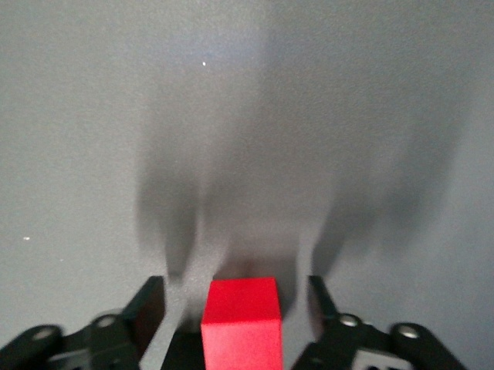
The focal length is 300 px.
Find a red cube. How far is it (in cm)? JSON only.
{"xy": [241, 325], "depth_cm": 12.4}
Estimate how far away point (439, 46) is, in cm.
13.1
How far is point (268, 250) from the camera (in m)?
0.154
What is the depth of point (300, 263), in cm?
15.5
